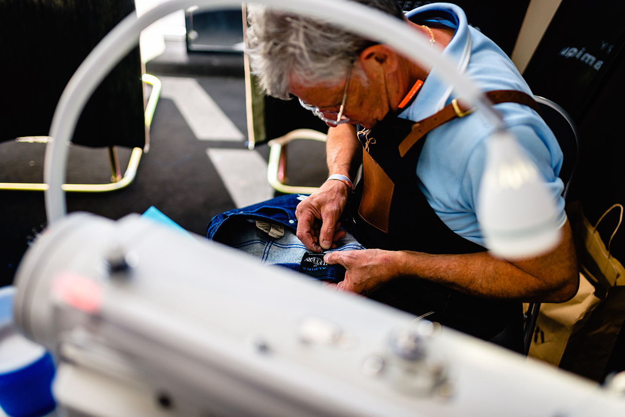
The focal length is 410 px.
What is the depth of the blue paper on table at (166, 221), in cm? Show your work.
Endpoints: (141, 215), (189, 234)
Physical size ≈ 14.6 cm
Size in pixels = sqrt((189 - 141)^2 + (234 - 215)^2) = 52 px
Distance = focal length * physical size / size in pixels = 410 * 14.6 / 52 = 115.1 cm
